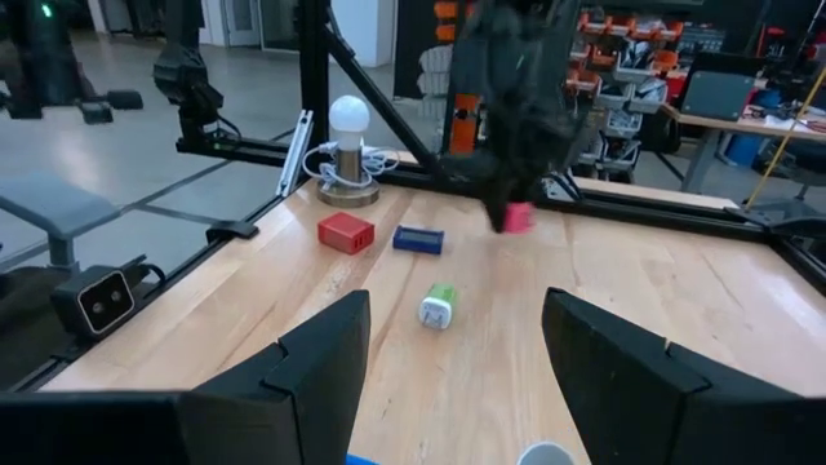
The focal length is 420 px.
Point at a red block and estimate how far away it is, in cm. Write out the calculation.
Pixel: (345, 231)
Opposite edges: (320, 222), (371, 243)
Size in pixels = sqrt((371 - 320)**2 + (243 - 222)**2) = 55 px
Actual size ~ 6.8 cm
Depth = focal length * actual size / size in pixels = 420 * 6.8 / 55 = 51.9 cm
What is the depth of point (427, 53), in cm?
268.8
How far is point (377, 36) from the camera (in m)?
5.062
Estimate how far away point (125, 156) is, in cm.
297.6
